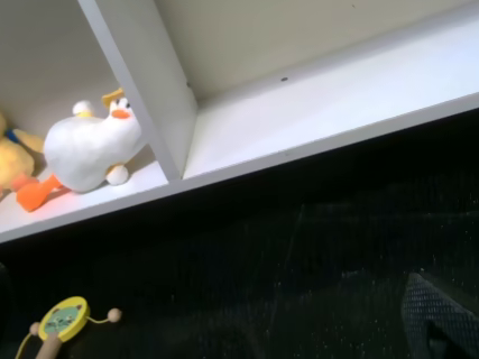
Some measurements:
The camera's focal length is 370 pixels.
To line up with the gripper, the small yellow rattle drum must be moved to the right in this image.
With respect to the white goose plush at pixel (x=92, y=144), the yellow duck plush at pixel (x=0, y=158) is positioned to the left in the frame.
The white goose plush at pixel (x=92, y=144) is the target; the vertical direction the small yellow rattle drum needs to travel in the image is up.
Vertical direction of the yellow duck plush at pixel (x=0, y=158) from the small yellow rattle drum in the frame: up
